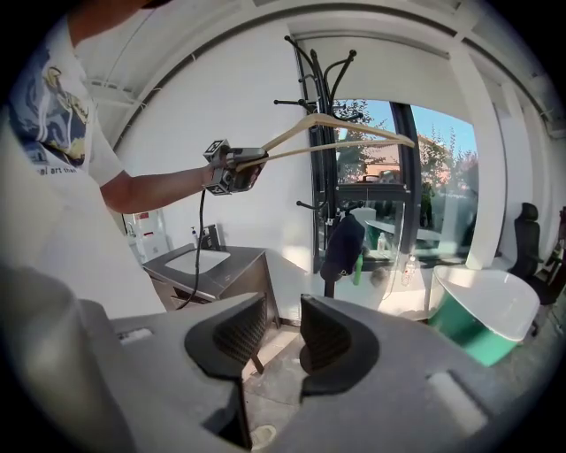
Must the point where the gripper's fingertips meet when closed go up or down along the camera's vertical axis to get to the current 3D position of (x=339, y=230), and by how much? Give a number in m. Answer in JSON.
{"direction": "up", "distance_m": 0.047}

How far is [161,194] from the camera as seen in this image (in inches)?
11.84

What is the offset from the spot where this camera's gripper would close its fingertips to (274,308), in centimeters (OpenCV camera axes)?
(-6.9, 56.5, 83.3)

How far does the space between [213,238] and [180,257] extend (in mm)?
271

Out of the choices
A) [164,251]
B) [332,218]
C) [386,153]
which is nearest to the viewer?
[332,218]

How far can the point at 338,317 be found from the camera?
68 millimetres

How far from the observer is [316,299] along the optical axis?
0.309 ft

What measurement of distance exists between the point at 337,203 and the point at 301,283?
0.632 meters

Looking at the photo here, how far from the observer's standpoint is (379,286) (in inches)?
31.87

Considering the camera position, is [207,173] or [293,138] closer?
[207,173]

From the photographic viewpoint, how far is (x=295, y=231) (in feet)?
2.568

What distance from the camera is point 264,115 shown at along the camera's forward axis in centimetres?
65.1

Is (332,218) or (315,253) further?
(315,253)

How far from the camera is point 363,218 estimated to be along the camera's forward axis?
3.330 feet

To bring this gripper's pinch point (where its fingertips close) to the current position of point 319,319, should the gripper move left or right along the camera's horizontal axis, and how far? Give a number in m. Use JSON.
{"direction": "right", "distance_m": 0.030}

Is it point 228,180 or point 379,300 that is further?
point 379,300

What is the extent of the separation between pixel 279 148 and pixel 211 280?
2.487 feet

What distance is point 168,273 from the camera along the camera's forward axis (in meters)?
0.576

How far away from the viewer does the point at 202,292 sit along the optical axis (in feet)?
1.483

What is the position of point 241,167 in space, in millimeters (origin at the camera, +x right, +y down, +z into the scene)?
(-116, -165, 336)

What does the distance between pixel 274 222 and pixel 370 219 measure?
811 mm

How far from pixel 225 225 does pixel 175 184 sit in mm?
624

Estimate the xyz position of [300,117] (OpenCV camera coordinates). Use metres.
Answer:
(0.087, -0.611, 0.608)

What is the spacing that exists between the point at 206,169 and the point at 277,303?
3.287 feet

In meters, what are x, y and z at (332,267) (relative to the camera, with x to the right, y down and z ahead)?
(0.160, 0.133, 0.426)

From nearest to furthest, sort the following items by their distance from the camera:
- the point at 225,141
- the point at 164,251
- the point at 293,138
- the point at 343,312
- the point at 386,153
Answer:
the point at 343,312
the point at 225,141
the point at 293,138
the point at 386,153
the point at 164,251

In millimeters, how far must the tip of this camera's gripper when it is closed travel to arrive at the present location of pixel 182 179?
404
